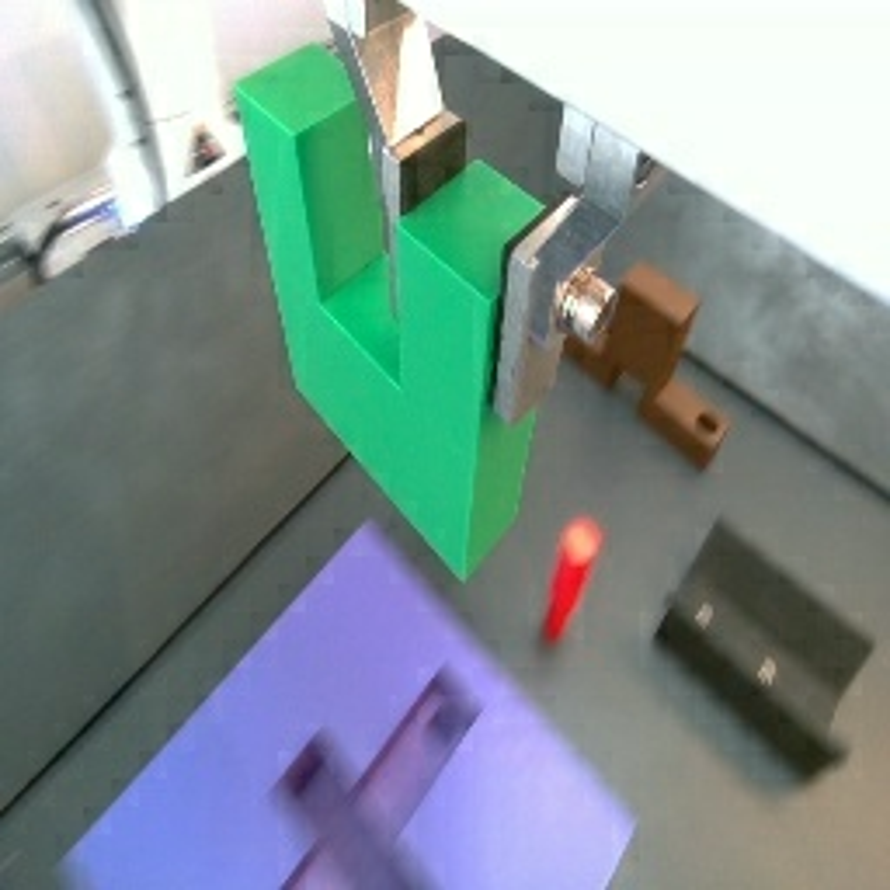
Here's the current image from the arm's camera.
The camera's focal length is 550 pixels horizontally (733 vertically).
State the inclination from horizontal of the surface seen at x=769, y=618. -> About 51 deg
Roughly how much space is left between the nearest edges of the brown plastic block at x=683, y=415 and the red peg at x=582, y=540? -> About 17.7 centimeters
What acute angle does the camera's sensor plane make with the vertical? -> About 52 deg
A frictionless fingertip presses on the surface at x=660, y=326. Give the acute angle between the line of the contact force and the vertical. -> About 90 deg
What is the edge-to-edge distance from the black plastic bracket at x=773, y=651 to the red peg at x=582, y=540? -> About 6.4 centimeters
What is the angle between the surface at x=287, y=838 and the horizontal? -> About 2 deg
